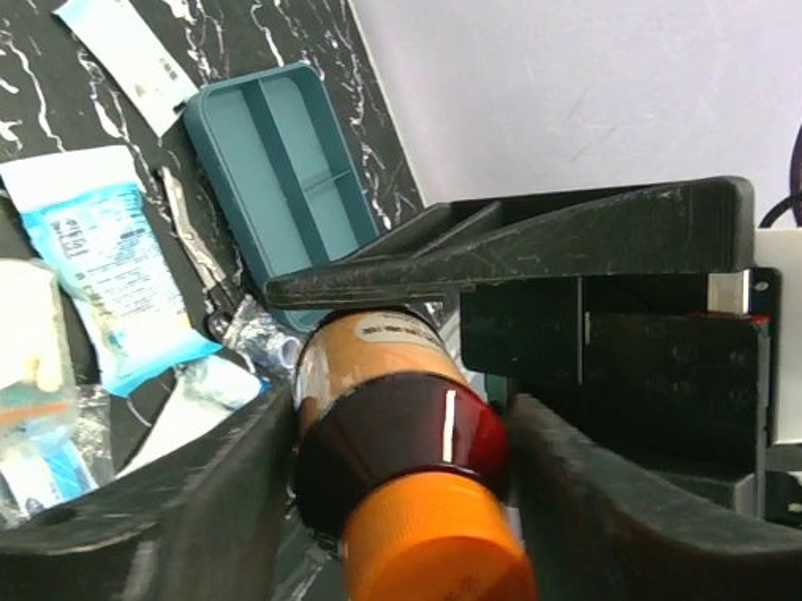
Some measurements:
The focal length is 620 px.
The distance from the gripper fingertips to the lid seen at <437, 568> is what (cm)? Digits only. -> 6.0
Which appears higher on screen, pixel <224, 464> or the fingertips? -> the fingertips
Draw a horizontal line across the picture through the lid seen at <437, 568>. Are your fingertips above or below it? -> above
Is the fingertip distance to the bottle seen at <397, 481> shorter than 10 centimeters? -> yes
